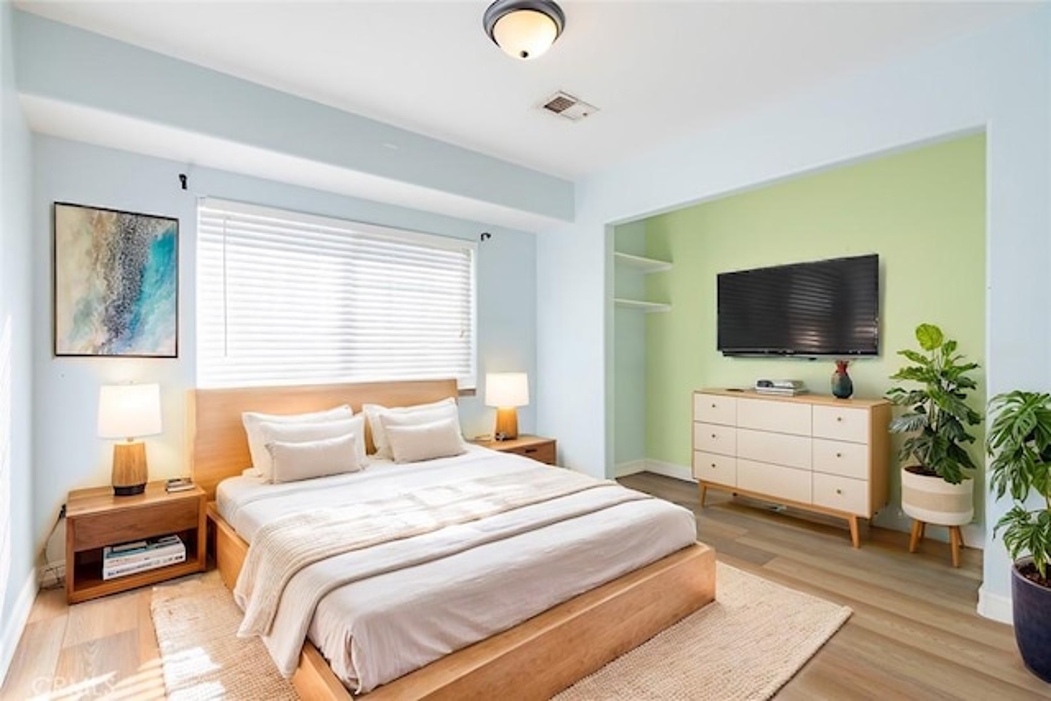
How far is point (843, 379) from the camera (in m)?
3.555
